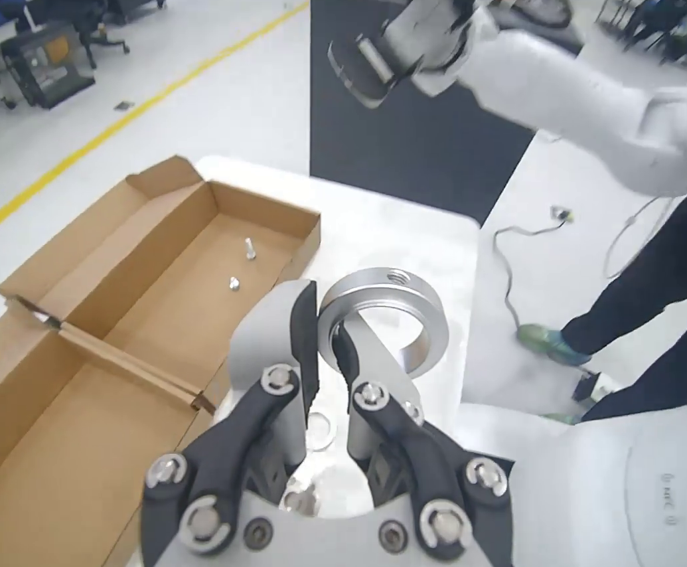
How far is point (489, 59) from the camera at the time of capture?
36.8 cm

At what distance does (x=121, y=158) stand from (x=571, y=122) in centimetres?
220.3

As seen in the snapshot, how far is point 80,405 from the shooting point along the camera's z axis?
356 mm

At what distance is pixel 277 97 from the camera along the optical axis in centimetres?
246.0

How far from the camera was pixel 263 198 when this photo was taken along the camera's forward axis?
520 millimetres

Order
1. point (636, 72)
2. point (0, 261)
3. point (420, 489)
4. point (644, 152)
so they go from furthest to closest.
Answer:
point (636, 72)
point (0, 261)
point (644, 152)
point (420, 489)

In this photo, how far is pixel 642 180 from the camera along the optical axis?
16.46 inches

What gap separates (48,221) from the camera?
1471mm

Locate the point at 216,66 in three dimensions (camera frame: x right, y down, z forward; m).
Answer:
(-1.067, -1.834, 2.701)

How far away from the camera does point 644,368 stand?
1.317 m

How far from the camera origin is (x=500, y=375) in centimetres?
124.7

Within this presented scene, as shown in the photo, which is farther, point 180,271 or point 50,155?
point 50,155

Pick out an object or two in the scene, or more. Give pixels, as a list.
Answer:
- silver metal ring [402, 289]

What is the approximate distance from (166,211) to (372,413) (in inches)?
20.63

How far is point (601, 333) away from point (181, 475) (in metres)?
1.367

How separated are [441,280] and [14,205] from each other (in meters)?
2.166

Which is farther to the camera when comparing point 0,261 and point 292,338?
point 0,261

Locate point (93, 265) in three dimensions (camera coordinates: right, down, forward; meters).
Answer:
(-0.407, -0.032, 0.487)
